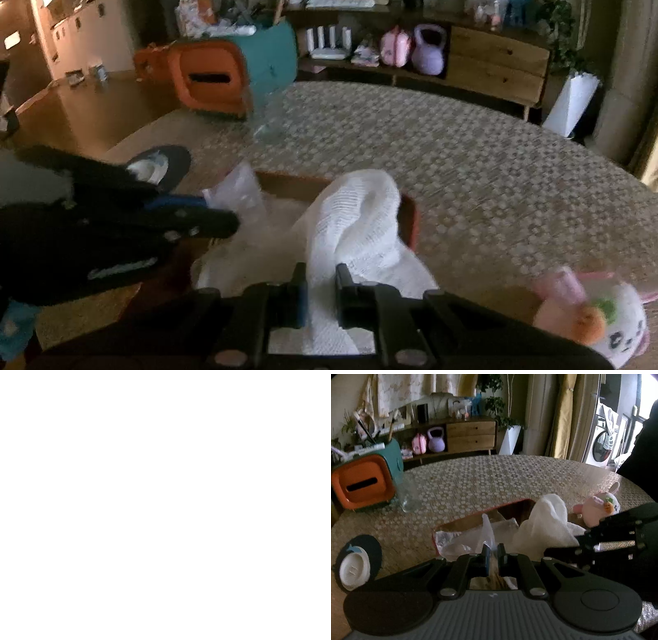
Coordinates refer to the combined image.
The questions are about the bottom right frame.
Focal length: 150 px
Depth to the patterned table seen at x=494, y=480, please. ~42.5 cm.
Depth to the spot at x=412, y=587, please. ~5.7 cm.
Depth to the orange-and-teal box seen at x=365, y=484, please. ~26.2 cm.
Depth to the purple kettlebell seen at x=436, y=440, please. ~129.9 cm.
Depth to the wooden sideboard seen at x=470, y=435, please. ~136.8 cm.
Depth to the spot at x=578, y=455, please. ~147.2 cm.
